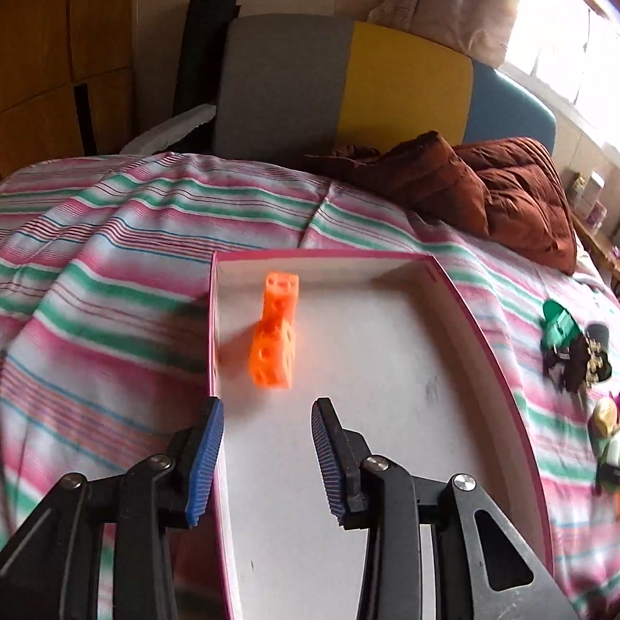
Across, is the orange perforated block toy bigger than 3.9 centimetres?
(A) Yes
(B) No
(B) No
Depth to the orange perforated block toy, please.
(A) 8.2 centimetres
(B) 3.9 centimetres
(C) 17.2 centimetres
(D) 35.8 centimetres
(C) 17.2 centimetres
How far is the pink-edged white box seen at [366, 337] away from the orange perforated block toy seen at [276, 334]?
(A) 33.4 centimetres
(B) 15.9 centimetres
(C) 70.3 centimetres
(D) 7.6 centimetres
(D) 7.6 centimetres
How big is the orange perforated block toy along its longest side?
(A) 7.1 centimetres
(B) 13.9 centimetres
(A) 7.1 centimetres
